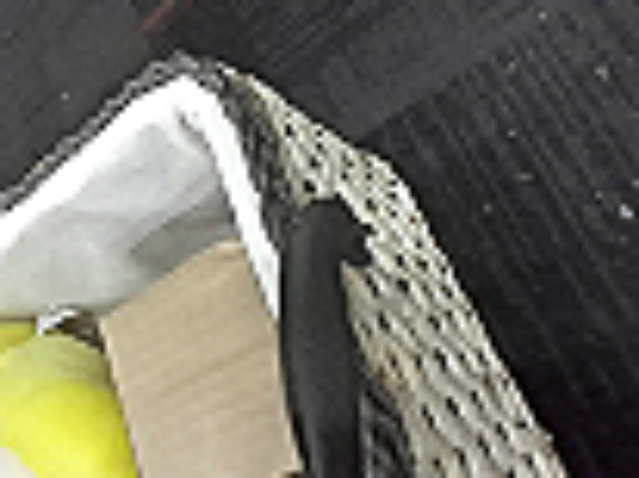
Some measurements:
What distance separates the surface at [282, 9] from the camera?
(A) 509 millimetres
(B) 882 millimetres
A

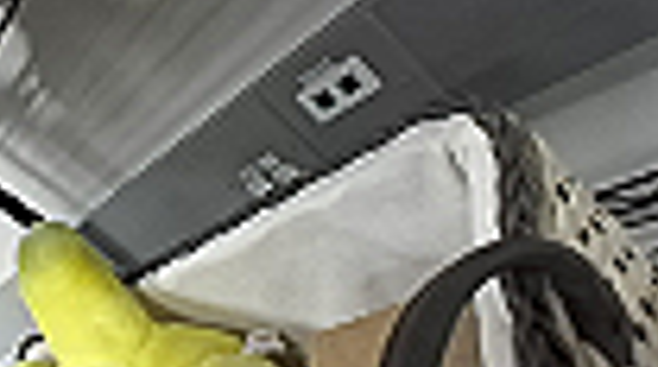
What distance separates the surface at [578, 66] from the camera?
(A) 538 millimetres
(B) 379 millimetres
B

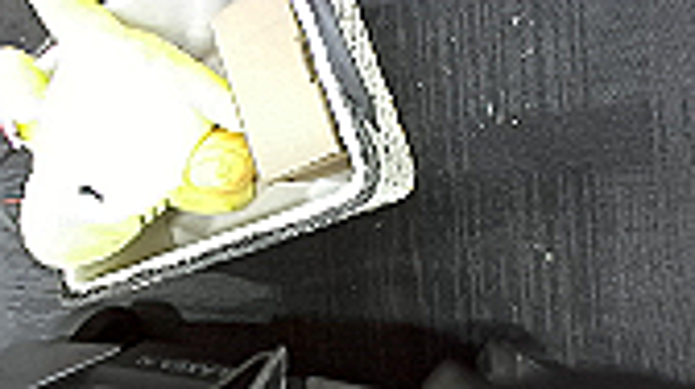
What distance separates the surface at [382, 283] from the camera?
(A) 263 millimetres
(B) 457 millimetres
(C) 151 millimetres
B

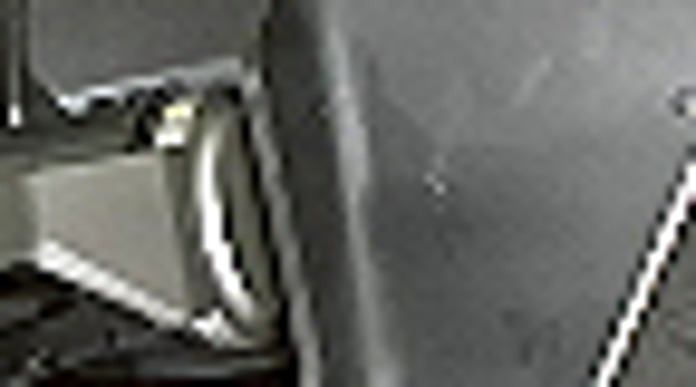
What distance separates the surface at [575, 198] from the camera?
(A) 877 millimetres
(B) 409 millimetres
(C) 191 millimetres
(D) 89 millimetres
B

